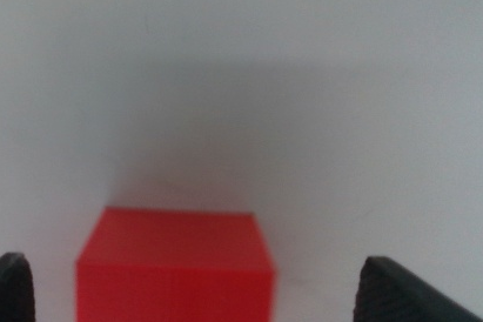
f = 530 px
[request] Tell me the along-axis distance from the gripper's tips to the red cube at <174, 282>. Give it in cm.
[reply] 2.1 cm.
